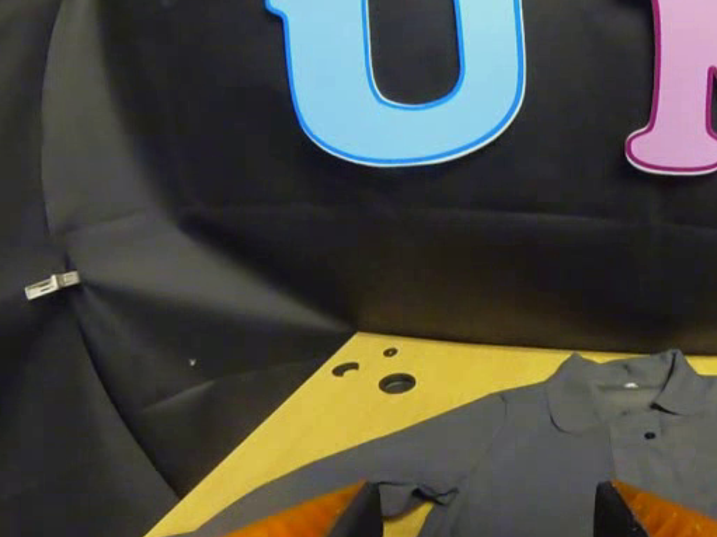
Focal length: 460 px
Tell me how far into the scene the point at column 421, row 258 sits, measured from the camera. approx. 61.4 cm
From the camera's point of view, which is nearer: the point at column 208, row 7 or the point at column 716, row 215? the point at column 716, row 215
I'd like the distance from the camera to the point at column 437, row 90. approx. 46.9 cm
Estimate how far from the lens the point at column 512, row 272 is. approx. 56.1 cm
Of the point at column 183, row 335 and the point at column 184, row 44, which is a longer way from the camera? the point at column 183, row 335
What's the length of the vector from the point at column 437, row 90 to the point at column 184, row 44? approx. 42.9 cm
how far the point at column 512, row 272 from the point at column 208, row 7 approx. 63.7 cm
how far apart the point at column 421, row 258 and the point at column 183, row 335 approx. 46.7 cm
